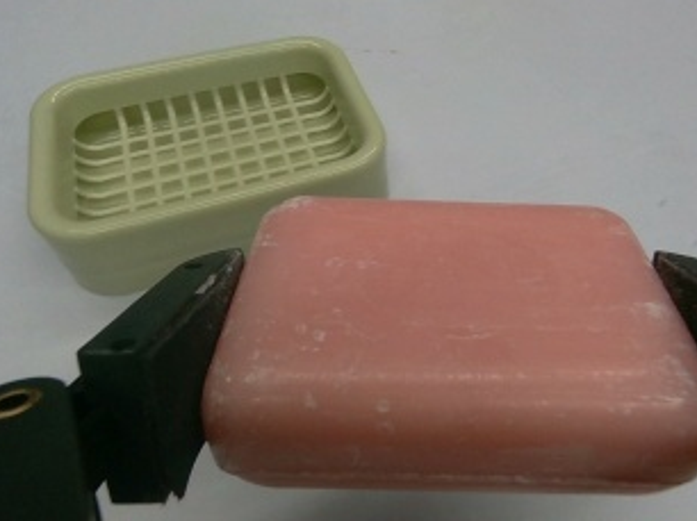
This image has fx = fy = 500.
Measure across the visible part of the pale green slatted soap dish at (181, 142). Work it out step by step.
Physical span ~ 12.1 cm
Edges: (31, 213), (358, 86)
Span in the image = sqrt((358 - 31)**2 + (213 - 86)**2) = 351 px
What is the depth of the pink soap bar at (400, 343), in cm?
7.5
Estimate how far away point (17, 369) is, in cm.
16.0
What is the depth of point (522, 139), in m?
0.231
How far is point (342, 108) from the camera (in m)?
0.200
